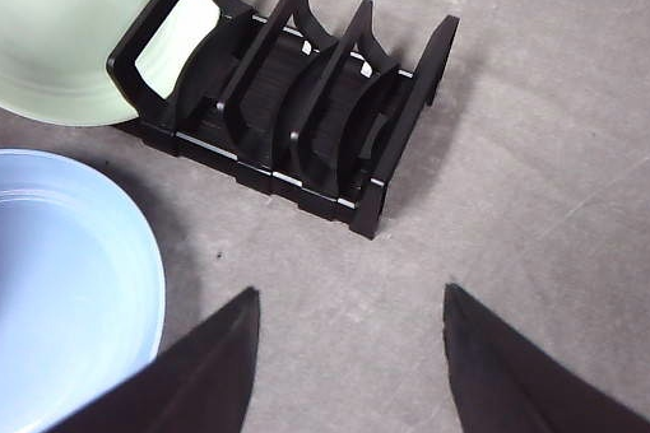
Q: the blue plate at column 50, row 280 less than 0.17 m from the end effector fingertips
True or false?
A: False
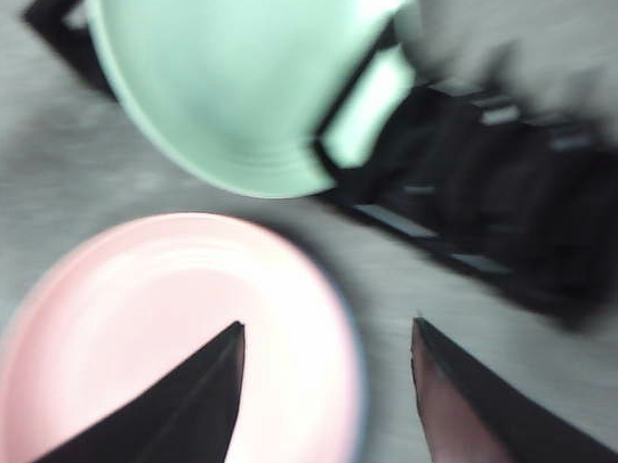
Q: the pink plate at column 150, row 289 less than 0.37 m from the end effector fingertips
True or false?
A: True
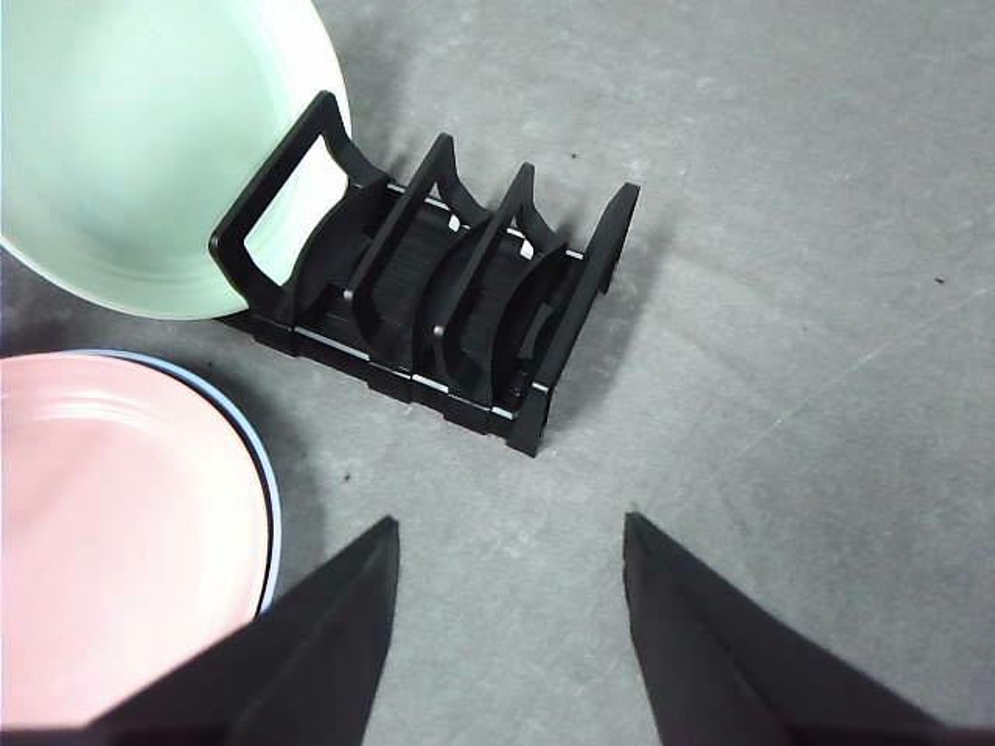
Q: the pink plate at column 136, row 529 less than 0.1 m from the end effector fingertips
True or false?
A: False
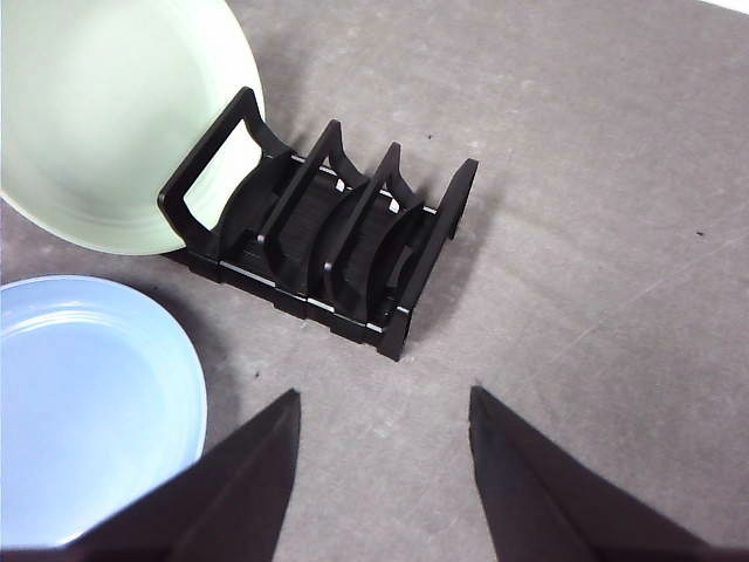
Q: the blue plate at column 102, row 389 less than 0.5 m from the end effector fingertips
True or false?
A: True
